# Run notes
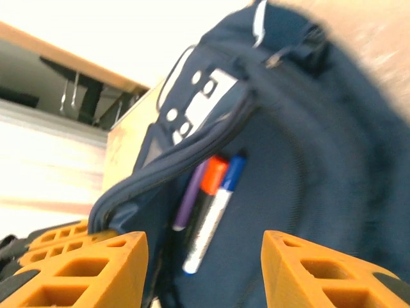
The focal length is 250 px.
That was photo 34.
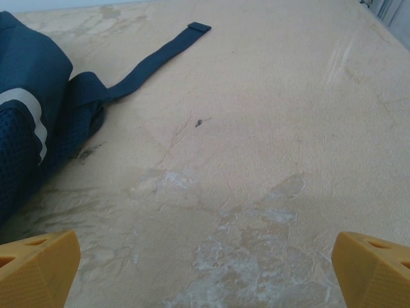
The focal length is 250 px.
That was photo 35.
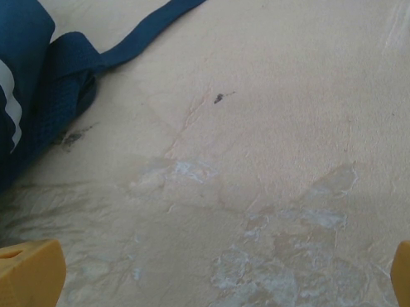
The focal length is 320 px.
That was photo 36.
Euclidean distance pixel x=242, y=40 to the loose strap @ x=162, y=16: 7.4 centimeters
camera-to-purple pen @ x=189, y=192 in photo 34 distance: 28.2 centimeters
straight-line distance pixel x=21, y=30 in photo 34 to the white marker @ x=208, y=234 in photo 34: 57.5 centimeters
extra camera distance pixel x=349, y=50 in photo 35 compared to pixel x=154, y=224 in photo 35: 10.5 centimeters
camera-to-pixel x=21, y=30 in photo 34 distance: 51.6 centimeters
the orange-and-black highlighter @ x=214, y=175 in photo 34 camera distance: 26.3 centimeters
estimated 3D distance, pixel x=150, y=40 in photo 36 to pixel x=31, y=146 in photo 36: 12.0 centimeters
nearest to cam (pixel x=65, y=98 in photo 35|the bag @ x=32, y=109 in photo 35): The bag @ x=32, y=109 in photo 35
